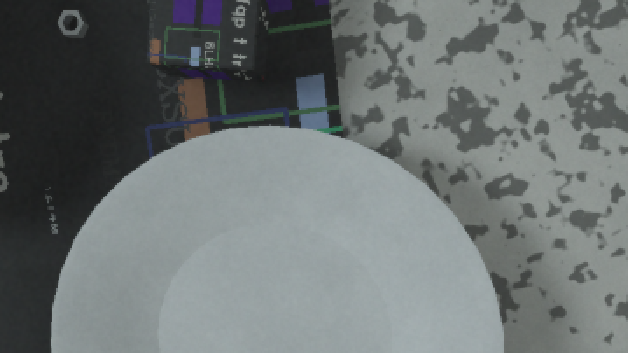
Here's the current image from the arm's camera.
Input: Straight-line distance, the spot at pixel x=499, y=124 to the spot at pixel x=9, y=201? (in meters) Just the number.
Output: 0.204
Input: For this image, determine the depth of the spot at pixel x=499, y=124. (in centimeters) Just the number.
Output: 20.9
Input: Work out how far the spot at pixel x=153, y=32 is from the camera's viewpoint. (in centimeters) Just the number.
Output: 18.3
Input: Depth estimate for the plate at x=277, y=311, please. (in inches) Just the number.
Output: 8.2
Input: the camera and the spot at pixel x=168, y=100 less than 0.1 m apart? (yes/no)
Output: No
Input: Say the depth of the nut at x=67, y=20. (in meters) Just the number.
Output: 0.210
